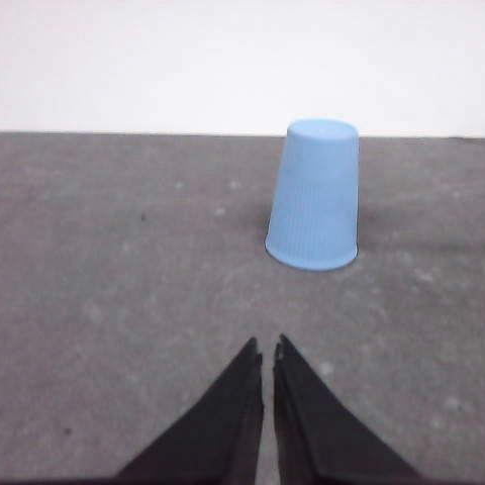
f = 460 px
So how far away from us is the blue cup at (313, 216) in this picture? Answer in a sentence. Along the camera's viewing axis, the blue cup at (313, 216) is 0.374 m out.
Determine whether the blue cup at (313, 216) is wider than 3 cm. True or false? True.
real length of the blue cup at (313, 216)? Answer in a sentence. The estimated length of the blue cup at (313, 216) is 0.124 m.
